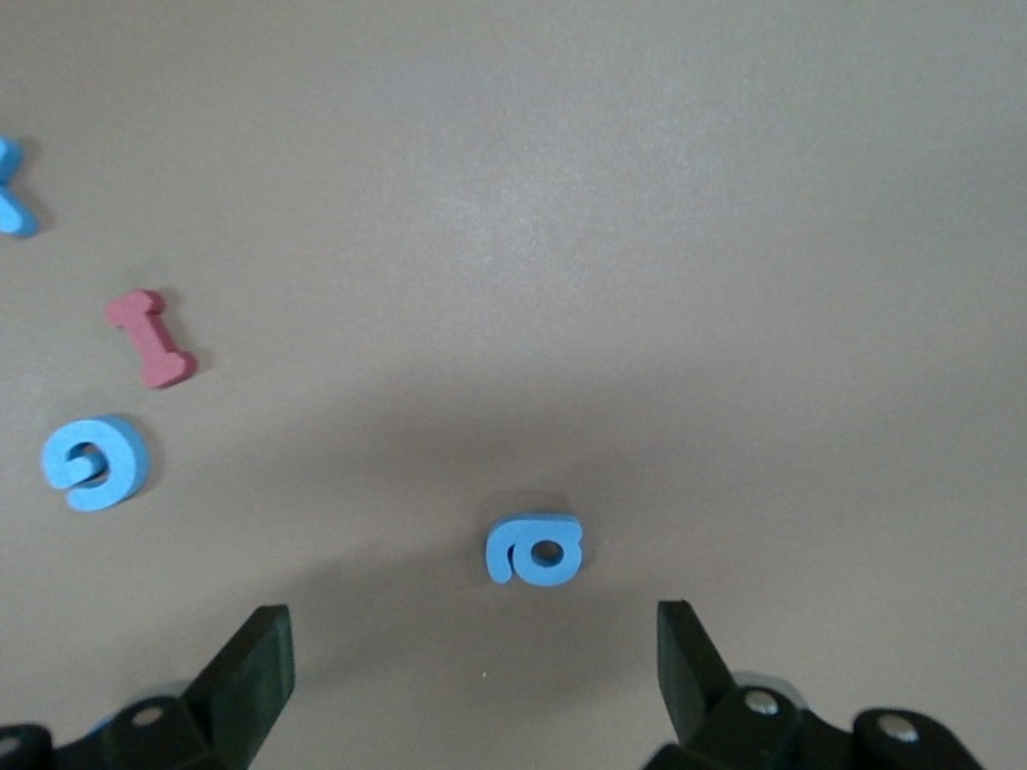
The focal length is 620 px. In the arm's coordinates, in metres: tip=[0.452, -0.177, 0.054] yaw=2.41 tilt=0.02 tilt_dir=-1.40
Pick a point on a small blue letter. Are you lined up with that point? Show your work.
Small blue letter: pixel (511, 544)
Where the gripper would land: (488, 536)
Offset right in the picture ≈ 0.008 m
Offset up in the picture ≈ -0.004 m
Picture right, in the arm's axes = (cos(yaw), sin(yaw)) = (cos(2.41), sin(2.41)) = (-0.744, 0.668)
Picture up, in the arm's axes = (-sin(yaw), cos(yaw)) = (-0.668, -0.744)
Move = offset right * picture right + offset up * picture up = 0.008 * (-0.744, 0.668) + (-0.004) * (-0.668, -0.744) = (-0.003, 0.008) m
Target = tip + move = (0.452, -0.177) + (-0.003, 0.008) = (0.449, -0.169) m
Distance to move = sqrt((-0.003)^2 + 0.008^2) = 0.009 m
Lined up (within 0.02 m)? 0.009 < 0.02, so yes
